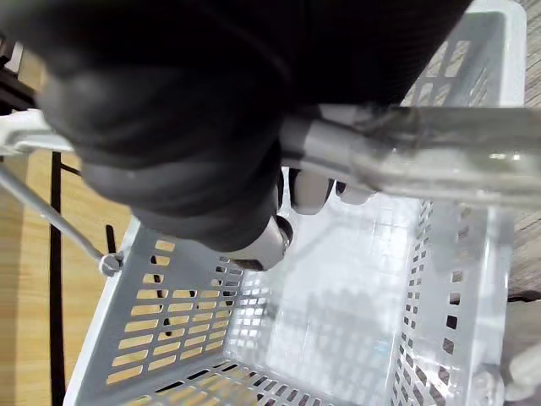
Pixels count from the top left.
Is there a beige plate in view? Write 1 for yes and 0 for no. 0
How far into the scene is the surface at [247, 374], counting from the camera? I'd estimate 33.8 centimetres.
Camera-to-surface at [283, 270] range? It's about 36.1 centimetres away.
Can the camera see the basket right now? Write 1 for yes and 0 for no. 1
